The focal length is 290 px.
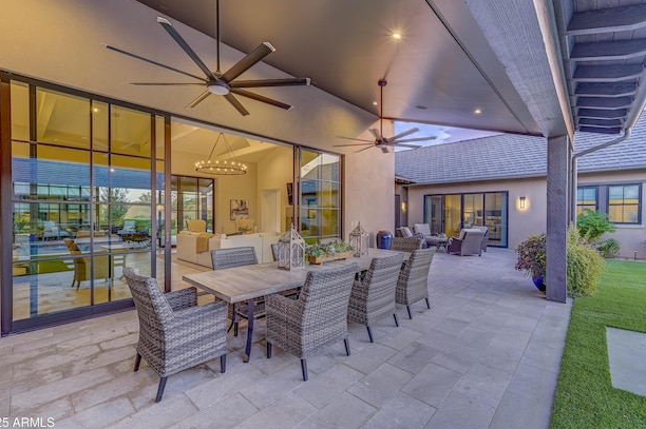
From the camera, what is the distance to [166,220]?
425 centimetres

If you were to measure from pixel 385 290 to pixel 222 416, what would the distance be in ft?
6.54

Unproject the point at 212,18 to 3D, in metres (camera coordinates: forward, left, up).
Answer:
(4.15, 1.58, 2.80)

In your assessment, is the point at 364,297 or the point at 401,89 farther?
the point at 401,89

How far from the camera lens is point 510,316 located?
3984mm

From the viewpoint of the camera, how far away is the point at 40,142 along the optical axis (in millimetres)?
3359

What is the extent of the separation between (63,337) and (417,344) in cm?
382

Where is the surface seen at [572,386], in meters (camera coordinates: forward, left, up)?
(2.34, -1.99, -1.38)

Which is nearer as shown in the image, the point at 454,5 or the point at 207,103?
the point at 454,5

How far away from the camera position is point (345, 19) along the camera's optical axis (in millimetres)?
3904

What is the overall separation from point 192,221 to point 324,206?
5408mm

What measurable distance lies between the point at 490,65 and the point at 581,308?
3.74m

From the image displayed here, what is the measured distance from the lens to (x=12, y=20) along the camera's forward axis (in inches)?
120

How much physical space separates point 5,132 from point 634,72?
6613mm

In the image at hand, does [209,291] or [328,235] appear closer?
[209,291]

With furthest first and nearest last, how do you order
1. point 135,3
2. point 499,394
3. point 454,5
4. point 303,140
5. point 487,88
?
point 303,140 > point 487,88 > point 135,3 > point 454,5 > point 499,394

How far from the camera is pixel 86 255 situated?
3695 mm

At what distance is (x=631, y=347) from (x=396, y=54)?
4.71m

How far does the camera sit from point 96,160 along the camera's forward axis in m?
3.78

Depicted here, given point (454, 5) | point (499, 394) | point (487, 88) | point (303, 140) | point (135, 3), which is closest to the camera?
point (499, 394)

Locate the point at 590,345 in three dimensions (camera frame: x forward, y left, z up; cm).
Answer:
(309, -280, -138)

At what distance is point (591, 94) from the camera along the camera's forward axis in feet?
12.2

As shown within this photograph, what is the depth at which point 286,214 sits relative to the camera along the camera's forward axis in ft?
36.5
